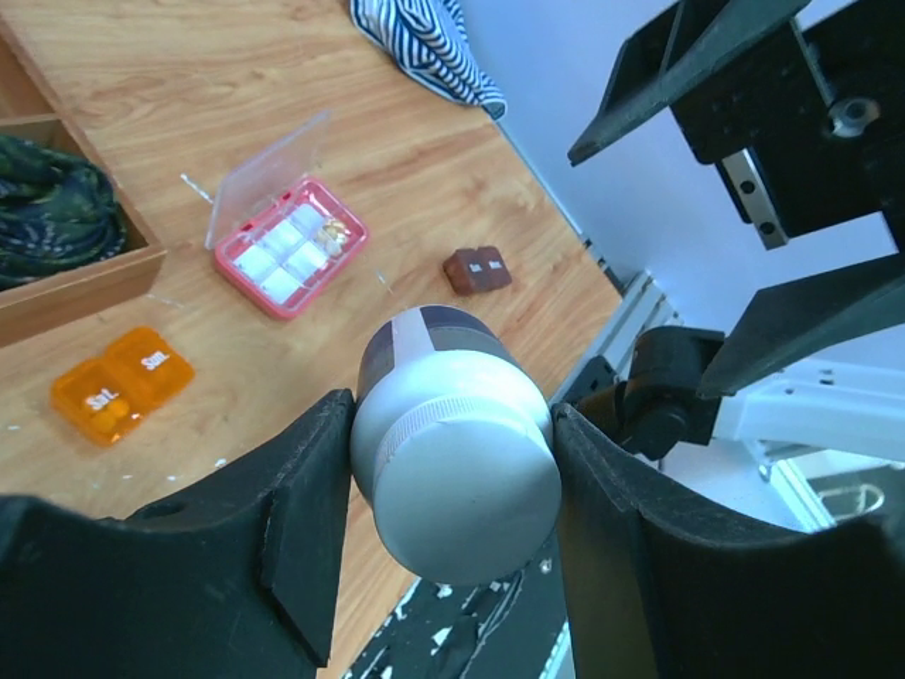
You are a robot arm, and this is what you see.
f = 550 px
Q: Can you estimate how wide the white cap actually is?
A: Approx. 3.8 cm
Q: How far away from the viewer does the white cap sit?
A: Approx. 10.9 cm
